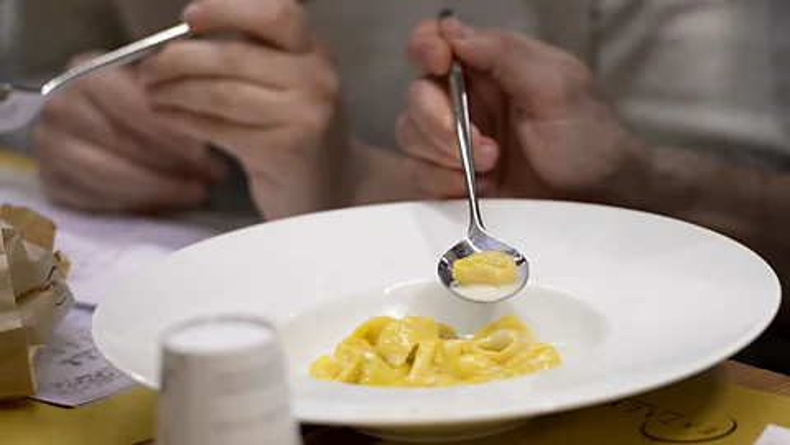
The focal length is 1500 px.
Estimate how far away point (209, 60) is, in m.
0.846
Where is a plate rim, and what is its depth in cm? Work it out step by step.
Pixel: (476, 416)
Endpoints: (91, 332), (757, 337)
Size in pixels = √((757 - 91)² + (337 - 332)²) = 666 px
Physical size ≈ 23.8 cm
Distance from the camera = focal length × physical size / size in pixels = 1500 × 23.8 / 666 = 53.6 cm
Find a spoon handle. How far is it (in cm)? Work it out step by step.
Pixel: (464, 140)
Endpoints: (455, 60), (476, 229)
Size in pixels = √((476 - 455)² + (229 - 60)²) = 170 px
Physical size ≈ 8.2 cm
Distance from the camera = focal length × physical size / size in pixels = 1500 × 8.2 / 170 = 72.4 cm
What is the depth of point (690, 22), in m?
0.816
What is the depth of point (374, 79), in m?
0.970
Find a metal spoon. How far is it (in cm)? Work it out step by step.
Pixel: (474, 211)
Endpoints: (445, 10), (487, 300)
Size in pixels = √((487 - 445)² + (300 - 10)²) = 293 px
Physical size ≈ 13.1 cm
Distance from the camera = focal length × physical size / size in pixels = 1500 × 13.1 / 293 = 67.1 cm
